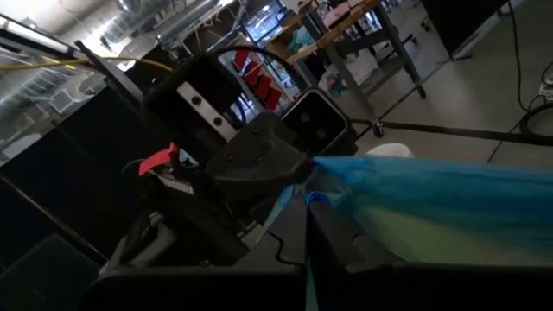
(1) Tell me how far into the scene the spot at (28, 111) sits, measured from the camera. I need it in cm. No need to be exact.
Solution: ~404 cm
(2) distance from the spot at (146, 249) to the spot at (73, 225) in cm? No need to be exact.
Solution: ~161 cm
(3) Camera distance of the spot at (10, 144) in cm? No need to be exact.
Solution: ~399 cm
(4) State how much farther from the camera the spot at (62, 190) is than the spot at (189, 98). I need it in cm. No need to be exact.
Solution: ~191 cm
(5) In terms of depth, which comes first from the camera: the spot at (131, 43) or the spot at (146, 249)?
Solution: the spot at (146, 249)
(6) Guess how far the spot at (73, 225) is from the lens. I need it in cm. No need to be exact.
Solution: ~211 cm
(7) How far do you reckon the spot at (189, 98) is from the spot at (28, 111) in cm? No need to be exact.
Solution: ~531 cm
(8) From the spot at (10, 144), how far is the spot at (131, 43) in cm? No need to be exact.
Solution: ~229 cm
